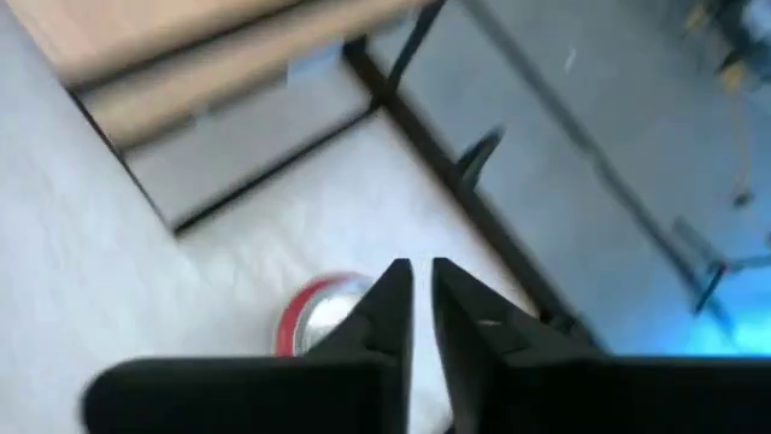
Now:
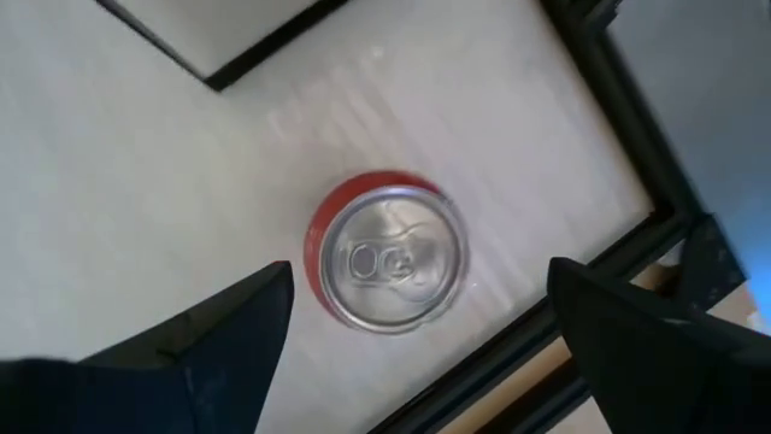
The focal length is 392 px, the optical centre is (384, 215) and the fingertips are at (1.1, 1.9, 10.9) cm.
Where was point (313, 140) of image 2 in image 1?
[259, 272]
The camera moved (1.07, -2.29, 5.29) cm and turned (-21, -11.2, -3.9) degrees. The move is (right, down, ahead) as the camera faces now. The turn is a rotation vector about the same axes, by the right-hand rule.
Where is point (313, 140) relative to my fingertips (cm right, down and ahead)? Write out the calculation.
In image 1: (259, 272)
Lens distortion: small
Without the rotation = (259, 272) rotated by (21, 11.2, 3.9) degrees = (340, 121)
Parallax in x = 340 - 313 = 27 px
Pixels from centre = 340 - 384 = -44 px
Depth = (focal length * move right - pixels from centre * move ahead) / parallax = (392 * 1.07 - (-44) * 5.29) / 27 = (419.44 - (-232.76)) / 27 = 652.2 / 27 = 24.2 cm
Right of the camera = (x - centre x) * depth / focal length = (313 - 384) * 24.2 / 392 = -4.4 cm
Down from the camera = (y - centre y) * depth / focal length = (140 - 215) * 24.2 / 392 = -4.6 cm
Offset = (right, down, depth) - fingertips = (-4.4, -4.6, 24.2) - (1.1, 1.9, 10.9) = (-5.5, -6.5, 13.3) cm
Between the fingers? no
